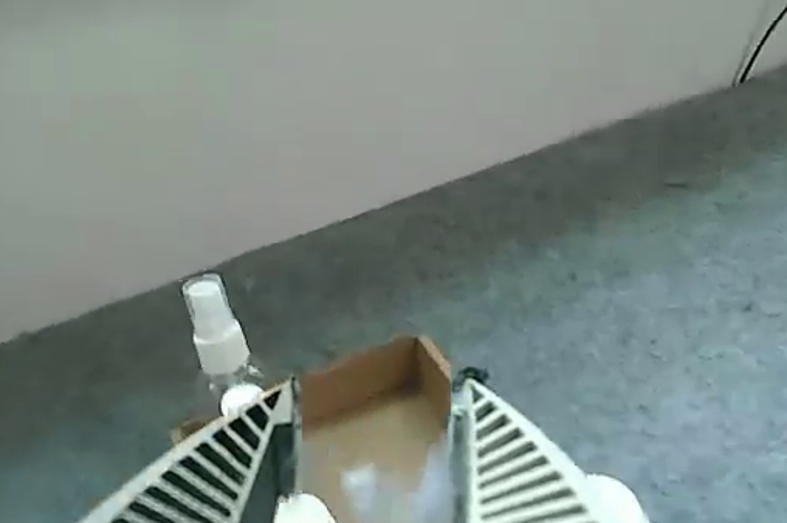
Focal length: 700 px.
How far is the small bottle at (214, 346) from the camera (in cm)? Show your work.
True size ≈ 2.2 cm
Edges: (197, 354), (242, 333)
Size in the image = √((242 − 197)² + (354 − 333)²) = 50 px
Depth = focal length × true size ÷ size in the image = 700 × 2.2 ÷ 50 = 30.8 cm
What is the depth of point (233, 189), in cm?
49.3
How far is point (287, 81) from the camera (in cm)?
45.9
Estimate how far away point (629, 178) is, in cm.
55.5
